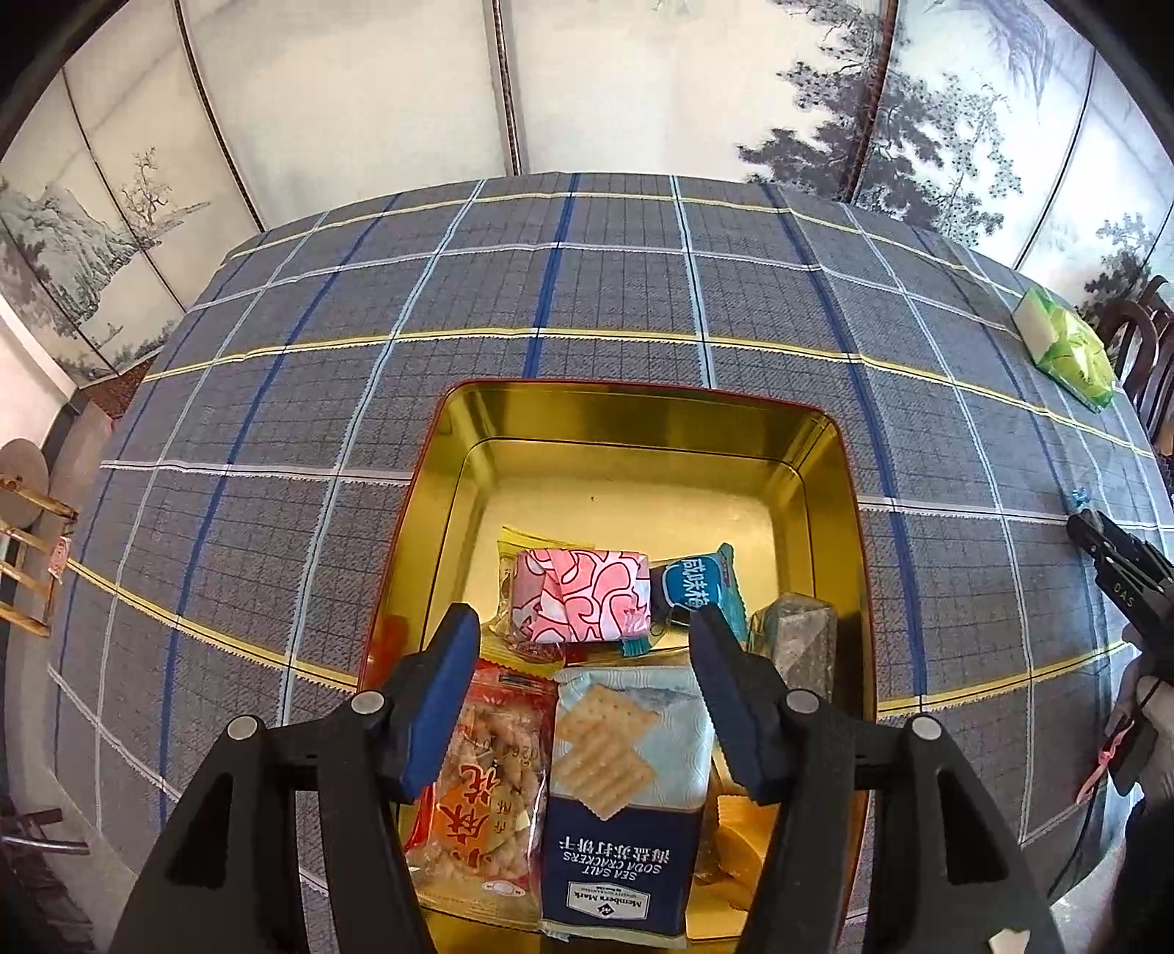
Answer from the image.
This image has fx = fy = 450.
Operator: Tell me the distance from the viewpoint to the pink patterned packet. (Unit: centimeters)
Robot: 14.5 centimeters
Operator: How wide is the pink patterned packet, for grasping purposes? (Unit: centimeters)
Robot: 3.1 centimeters
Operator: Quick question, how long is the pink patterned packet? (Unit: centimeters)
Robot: 4.8 centimeters
